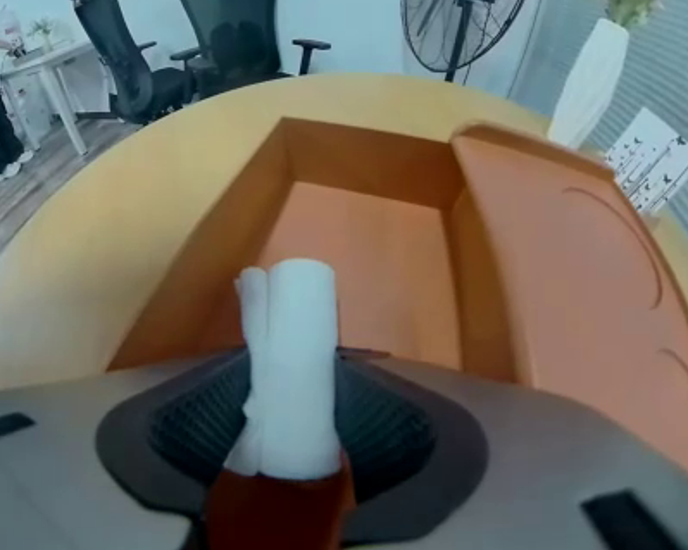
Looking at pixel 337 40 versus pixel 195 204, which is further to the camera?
pixel 337 40

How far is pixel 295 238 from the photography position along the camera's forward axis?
174 mm

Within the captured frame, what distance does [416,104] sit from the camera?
0.351m

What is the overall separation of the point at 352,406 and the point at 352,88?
43.4 centimetres

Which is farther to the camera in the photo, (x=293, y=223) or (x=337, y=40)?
(x=337, y=40)

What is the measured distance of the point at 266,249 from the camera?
167 mm

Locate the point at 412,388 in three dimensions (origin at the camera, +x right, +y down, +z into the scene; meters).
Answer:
(0.021, 0.034, 0.078)

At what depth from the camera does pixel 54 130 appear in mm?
1346

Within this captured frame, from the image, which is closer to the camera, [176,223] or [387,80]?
[176,223]

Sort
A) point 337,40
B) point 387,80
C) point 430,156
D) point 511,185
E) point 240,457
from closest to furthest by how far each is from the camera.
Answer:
point 240,457
point 511,185
point 430,156
point 387,80
point 337,40

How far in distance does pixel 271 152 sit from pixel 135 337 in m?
0.134

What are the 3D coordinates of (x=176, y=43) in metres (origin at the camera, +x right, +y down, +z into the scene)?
(-1.038, -1.481, 1.031)

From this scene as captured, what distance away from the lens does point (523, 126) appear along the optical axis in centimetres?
37.9

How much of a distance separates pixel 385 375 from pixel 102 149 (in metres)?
2.417

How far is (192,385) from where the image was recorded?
0.230ft

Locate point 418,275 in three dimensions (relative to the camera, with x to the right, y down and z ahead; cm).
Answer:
(4.8, 0.1, 17.0)

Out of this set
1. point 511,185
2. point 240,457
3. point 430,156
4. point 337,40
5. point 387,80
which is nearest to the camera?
point 240,457

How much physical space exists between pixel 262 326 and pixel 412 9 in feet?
4.656

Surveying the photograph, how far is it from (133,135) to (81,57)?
2526 millimetres

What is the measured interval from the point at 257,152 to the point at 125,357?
0.412 ft

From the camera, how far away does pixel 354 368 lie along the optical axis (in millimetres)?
98

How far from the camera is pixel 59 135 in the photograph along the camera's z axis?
1.315m

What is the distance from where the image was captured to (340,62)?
3.887 ft
